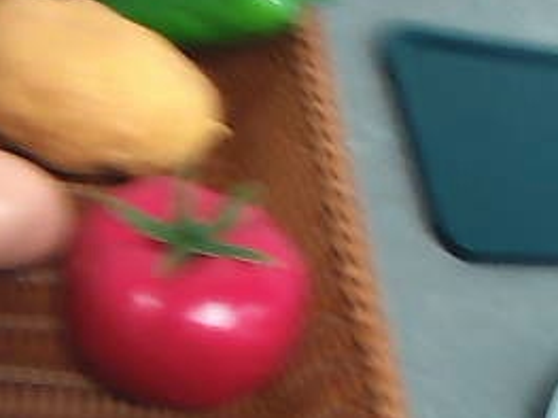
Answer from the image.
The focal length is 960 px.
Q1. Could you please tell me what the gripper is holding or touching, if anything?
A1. No gripper jaws are clearly visible, so I can't see it holding or touching anything.

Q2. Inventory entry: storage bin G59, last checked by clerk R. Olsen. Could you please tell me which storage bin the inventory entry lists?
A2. Bin G59

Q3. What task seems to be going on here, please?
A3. Possibly picking or placing produce, though it's unclear

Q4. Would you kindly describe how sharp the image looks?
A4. The image is quite blurry, with soft edges throughout.

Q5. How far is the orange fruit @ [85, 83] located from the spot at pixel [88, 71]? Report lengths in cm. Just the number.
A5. 0.5

